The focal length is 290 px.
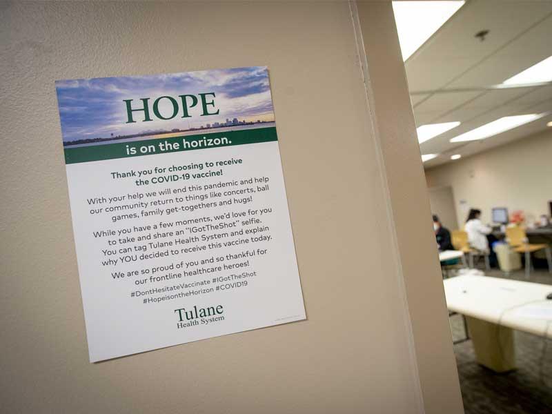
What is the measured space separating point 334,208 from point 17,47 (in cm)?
109

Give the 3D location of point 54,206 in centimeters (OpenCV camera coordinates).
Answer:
(-65, 0, 87)

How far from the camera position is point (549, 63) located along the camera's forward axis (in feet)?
11.0

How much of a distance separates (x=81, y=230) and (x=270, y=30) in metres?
0.89

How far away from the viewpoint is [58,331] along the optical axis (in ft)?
2.77

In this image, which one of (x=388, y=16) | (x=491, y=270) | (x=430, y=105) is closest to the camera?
(x=388, y=16)

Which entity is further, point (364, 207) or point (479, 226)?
point (479, 226)

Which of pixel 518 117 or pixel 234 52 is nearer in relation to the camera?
pixel 234 52

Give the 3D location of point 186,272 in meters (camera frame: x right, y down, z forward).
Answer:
(-0.27, 0.20, 0.90)

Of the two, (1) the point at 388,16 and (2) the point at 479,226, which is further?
(2) the point at 479,226

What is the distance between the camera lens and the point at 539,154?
24.1ft

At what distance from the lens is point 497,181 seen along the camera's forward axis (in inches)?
329

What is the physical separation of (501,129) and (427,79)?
14.6 ft

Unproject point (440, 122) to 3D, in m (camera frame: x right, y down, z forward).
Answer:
(2.80, -1.44, 5.01)

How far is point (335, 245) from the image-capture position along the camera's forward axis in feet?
3.22

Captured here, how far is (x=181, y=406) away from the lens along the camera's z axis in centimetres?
88

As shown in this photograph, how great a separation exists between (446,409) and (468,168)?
10115 millimetres

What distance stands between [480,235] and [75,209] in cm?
796

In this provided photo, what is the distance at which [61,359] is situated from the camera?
2.76ft

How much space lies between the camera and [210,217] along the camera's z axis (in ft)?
3.03

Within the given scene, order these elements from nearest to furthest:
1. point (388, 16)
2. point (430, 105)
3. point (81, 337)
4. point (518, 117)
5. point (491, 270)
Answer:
point (81, 337) → point (388, 16) → point (430, 105) → point (518, 117) → point (491, 270)

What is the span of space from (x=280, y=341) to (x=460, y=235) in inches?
316

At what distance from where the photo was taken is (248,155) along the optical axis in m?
0.96
